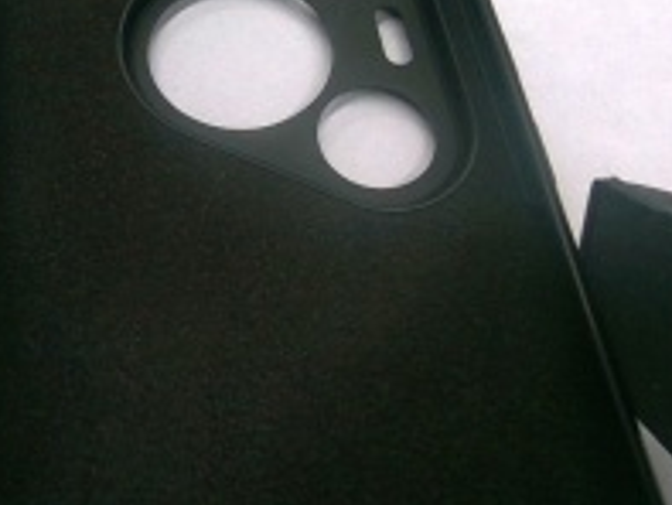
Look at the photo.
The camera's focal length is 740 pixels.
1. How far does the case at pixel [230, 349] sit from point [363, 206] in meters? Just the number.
0.025
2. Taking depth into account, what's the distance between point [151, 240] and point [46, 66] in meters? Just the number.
0.030
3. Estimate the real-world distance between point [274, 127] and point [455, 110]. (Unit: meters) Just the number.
0.031
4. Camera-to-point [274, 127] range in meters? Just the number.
0.102
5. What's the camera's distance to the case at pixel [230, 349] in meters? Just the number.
0.087
